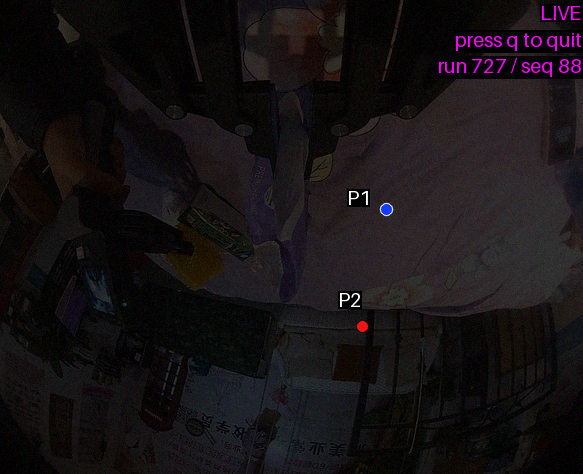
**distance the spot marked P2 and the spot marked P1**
1.214 m

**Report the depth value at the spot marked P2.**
1.241 m

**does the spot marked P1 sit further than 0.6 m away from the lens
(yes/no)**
no

